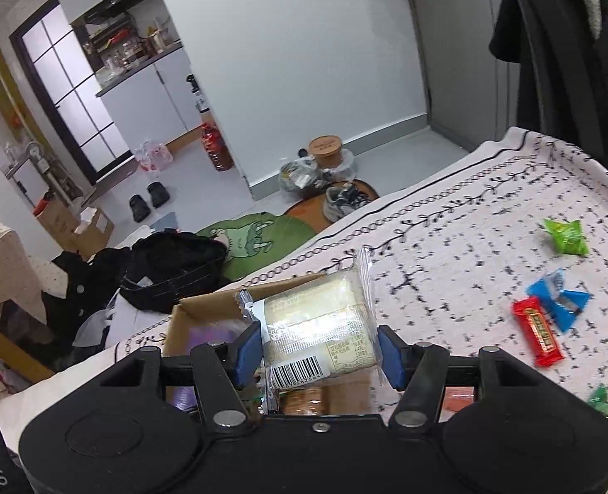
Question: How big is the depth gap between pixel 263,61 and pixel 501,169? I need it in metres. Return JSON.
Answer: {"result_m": 0.659}

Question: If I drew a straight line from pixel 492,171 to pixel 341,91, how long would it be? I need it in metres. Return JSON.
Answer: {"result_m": 0.982}

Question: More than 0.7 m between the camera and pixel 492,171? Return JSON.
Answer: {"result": false}

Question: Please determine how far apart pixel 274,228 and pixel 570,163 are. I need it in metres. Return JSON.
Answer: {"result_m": 0.988}

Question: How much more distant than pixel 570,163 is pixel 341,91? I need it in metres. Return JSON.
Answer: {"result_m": 0.875}

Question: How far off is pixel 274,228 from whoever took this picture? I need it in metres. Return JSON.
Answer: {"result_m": 1.160}

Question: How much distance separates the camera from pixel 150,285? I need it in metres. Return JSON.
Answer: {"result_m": 0.852}

